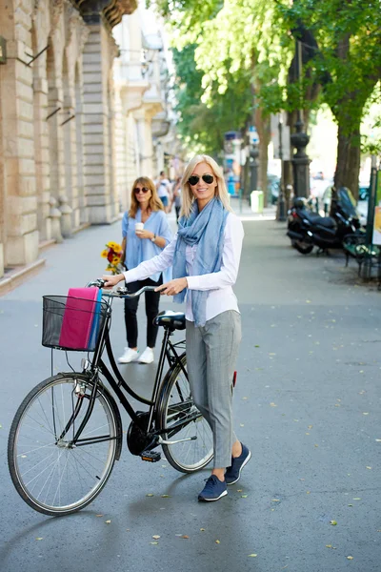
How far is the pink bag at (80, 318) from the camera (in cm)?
504.7
